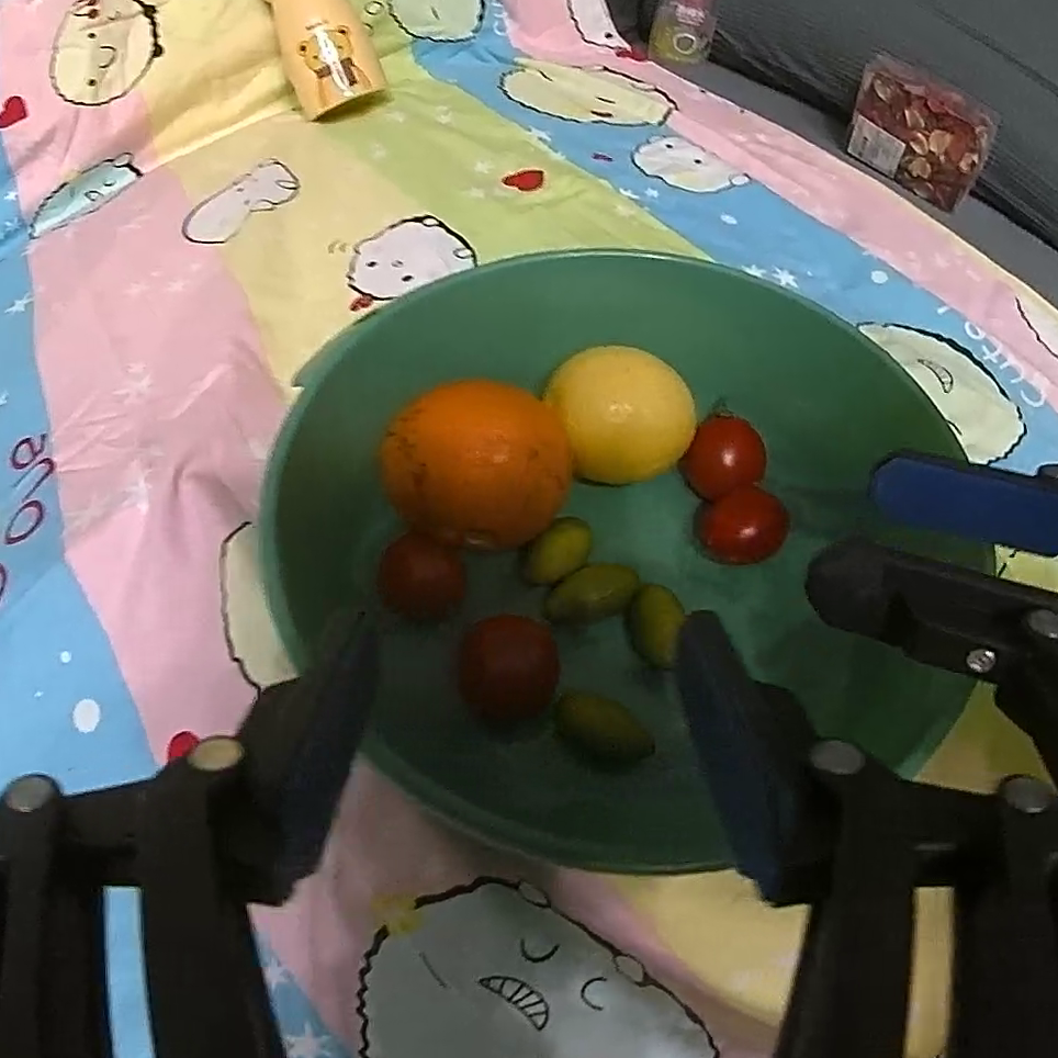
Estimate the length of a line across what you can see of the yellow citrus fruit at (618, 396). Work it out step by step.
Real size ≈ 5.2 cm
Opposite edges: (598, 346), (651, 479)
Size in pixels = √((651 − 598)² + (479 − 346)²) = 143 px
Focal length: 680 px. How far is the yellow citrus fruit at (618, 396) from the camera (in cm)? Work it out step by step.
Depth = focal length × real size / size in pixels = 680 × 5.2 / 143 = 24.7 cm
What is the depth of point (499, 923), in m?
0.14
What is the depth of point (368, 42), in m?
0.43
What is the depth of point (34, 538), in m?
0.21
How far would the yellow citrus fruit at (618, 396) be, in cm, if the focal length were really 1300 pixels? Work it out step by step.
Depth = focal length × real size / size in pixels = 1300 × 5.2 / 143 = 47.3 cm
